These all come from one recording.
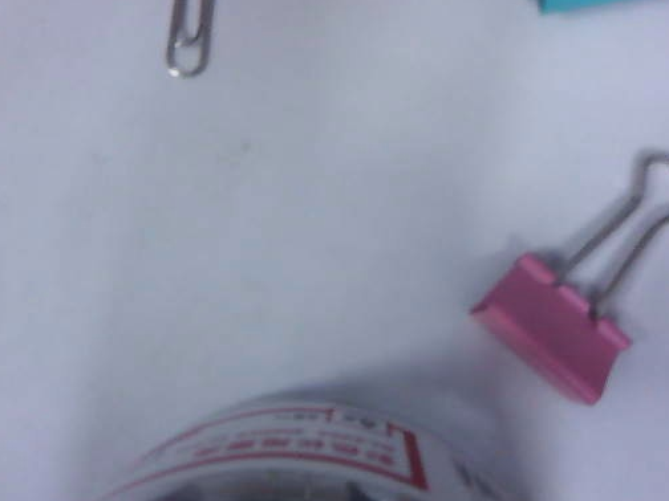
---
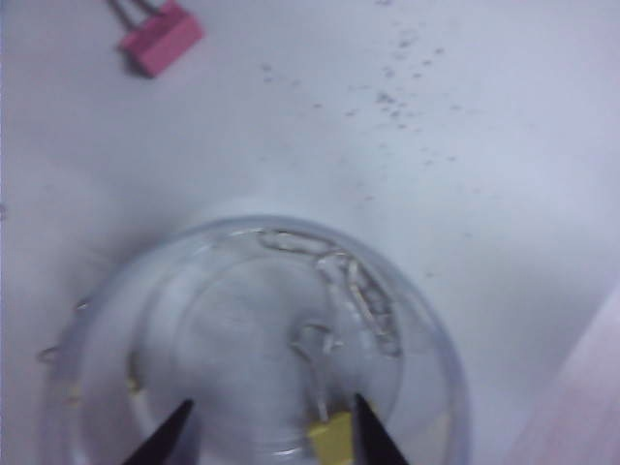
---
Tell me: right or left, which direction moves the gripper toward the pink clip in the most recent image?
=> left
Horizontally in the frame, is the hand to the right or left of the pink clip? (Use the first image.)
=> left
